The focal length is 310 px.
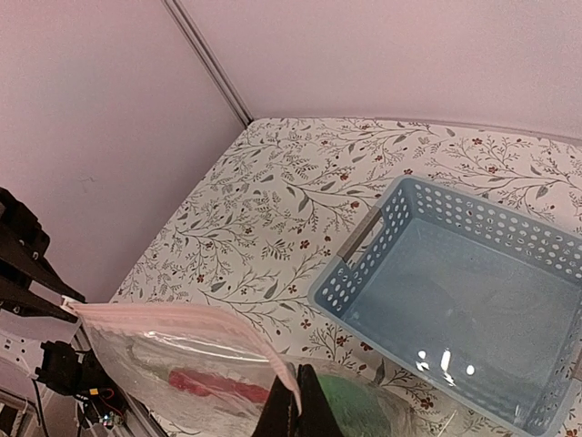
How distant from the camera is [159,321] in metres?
0.108

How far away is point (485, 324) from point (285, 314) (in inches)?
10.63

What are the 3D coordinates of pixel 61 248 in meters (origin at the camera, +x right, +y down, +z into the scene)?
(-0.522, 0.071, 0.566)

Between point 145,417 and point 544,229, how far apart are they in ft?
2.036

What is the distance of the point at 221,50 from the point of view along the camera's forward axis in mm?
721

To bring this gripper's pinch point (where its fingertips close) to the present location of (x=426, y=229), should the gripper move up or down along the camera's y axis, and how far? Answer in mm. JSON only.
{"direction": "up", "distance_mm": 34}

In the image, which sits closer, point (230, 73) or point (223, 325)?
point (223, 325)

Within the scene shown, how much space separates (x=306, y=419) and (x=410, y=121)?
618 mm

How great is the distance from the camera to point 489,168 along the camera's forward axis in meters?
0.427

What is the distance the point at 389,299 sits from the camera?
37.6cm

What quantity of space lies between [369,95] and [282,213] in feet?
1.024

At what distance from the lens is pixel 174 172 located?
2.531 feet

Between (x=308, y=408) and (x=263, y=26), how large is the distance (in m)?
0.708

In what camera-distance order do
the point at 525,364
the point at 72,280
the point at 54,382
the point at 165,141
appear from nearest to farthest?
1. the point at 525,364
2. the point at 54,382
3. the point at 72,280
4. the point at 165,141

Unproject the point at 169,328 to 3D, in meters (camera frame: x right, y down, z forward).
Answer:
(-0.047, 0.043, 0.108)

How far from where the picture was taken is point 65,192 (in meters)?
0.556

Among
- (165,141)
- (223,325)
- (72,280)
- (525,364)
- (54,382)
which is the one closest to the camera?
(223,325)

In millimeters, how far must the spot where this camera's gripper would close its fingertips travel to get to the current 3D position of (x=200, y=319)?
37

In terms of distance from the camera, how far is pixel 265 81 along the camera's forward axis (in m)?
0.739

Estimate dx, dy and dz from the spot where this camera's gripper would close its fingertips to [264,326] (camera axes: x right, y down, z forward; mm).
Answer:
(-42, 107, 339)

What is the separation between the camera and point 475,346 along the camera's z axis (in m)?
0.289

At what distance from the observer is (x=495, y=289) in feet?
1.039

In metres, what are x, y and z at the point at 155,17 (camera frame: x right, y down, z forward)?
(-0.345, -0.500, 0.617)

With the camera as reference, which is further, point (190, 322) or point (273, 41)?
point (273, 41)

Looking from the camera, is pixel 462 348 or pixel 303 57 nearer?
pixel 462 348

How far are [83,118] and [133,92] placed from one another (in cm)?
14.0

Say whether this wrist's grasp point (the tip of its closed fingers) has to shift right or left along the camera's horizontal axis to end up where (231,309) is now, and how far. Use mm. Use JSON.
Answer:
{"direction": "left", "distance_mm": 99}
